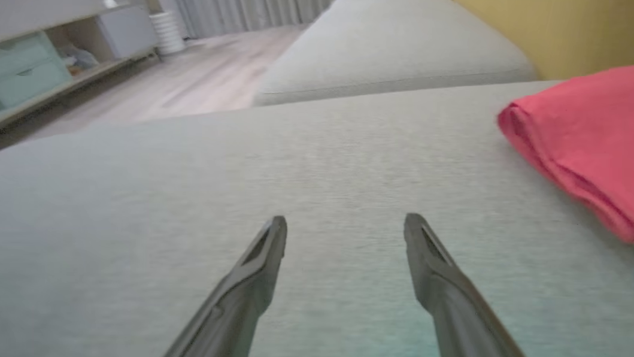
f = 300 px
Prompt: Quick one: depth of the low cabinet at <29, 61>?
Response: The low cabinet at <29, 61> sits about 180 cm away.

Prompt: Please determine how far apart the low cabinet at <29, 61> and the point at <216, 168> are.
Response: Straight line: 230 cm.

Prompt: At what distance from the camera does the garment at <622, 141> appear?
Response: 15 cm.

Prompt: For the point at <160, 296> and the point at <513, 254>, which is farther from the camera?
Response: The point at <160, 296>, by depth.

